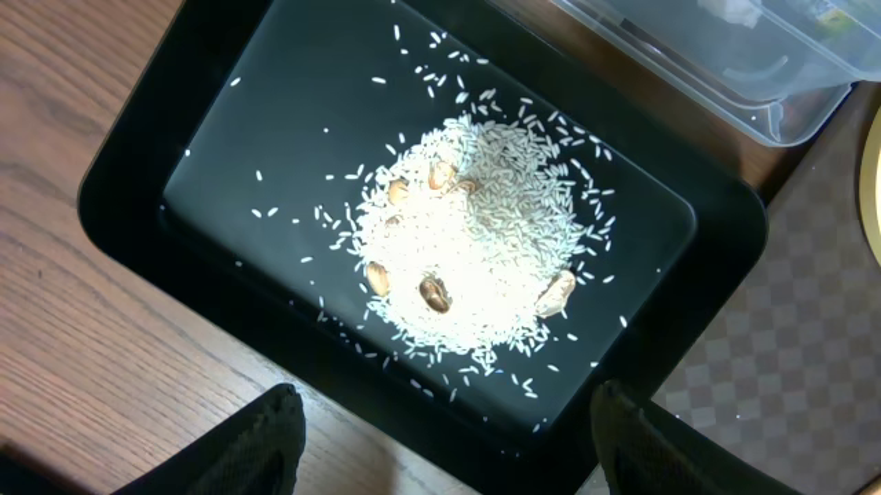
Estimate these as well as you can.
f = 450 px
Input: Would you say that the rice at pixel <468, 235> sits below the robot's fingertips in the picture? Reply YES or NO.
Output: NO.
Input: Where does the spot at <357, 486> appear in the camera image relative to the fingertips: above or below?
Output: Below.
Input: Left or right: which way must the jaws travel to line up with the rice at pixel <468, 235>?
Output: right
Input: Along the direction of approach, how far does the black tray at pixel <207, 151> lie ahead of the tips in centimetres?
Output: 16.1
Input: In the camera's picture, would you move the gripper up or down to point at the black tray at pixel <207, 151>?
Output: up
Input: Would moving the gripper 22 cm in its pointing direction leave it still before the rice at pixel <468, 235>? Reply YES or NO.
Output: NO.
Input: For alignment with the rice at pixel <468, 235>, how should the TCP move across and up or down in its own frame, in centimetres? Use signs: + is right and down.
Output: (1.3, 2.4)
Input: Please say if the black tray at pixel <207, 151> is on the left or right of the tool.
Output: left
